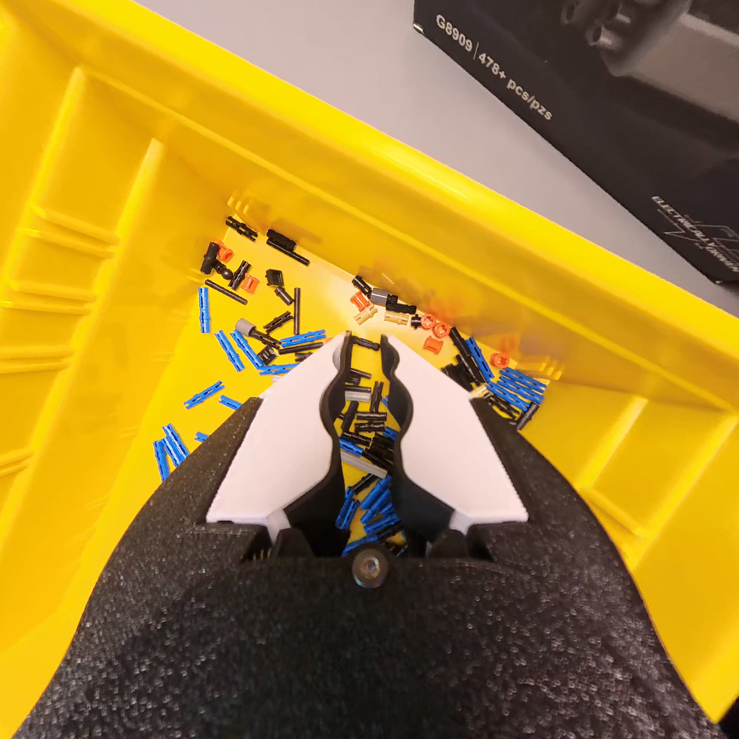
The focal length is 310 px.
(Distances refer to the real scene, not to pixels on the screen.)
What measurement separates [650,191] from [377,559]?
0.18m

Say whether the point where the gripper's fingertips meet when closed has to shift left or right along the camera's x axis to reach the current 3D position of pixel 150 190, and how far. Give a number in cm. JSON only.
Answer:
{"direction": "left", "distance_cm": 8.0}

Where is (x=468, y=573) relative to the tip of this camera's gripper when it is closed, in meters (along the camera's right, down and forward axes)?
(0.016, 0.048, -0.102)

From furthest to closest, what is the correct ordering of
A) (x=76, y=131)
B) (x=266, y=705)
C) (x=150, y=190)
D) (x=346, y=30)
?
(x=346, y=30)
(x=150, y=190)
(x=76, y=131)
(x=266, y=705)

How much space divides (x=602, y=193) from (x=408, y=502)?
0.564 feet

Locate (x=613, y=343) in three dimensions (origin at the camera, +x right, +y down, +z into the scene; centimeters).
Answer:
(6.5, -0.7, 8.3)

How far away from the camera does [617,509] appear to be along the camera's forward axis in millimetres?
97

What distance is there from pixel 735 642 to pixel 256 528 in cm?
10.2

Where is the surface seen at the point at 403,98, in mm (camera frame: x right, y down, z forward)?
(17, -131, 150)

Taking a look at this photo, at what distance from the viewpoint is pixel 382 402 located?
0.16 metres

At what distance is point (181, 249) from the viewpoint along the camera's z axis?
14.0 centimetres

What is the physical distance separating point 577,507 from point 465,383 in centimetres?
9.3

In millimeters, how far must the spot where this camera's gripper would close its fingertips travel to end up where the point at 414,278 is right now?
45

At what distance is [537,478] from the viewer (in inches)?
2.82

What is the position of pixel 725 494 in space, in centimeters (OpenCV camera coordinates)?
(8.8, 3.1, 7.7)

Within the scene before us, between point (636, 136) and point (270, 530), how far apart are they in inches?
7.02

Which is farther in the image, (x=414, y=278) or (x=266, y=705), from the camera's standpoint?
(x=414, y=278)

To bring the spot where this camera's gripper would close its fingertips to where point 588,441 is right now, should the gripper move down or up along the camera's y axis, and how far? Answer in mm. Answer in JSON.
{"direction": "down", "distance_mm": 42}

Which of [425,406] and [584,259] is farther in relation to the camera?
[425,406]

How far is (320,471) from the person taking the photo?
0.07m

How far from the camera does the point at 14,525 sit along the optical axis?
0.13 meters

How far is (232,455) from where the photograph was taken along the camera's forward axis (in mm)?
77

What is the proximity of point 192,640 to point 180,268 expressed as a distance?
14.6cm

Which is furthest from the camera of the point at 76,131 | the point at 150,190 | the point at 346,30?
the point at 346,30

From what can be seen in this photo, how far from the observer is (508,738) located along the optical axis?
0.120 feet

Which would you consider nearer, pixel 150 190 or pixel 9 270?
pixel 9 270

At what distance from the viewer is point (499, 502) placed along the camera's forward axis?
0.07 metres
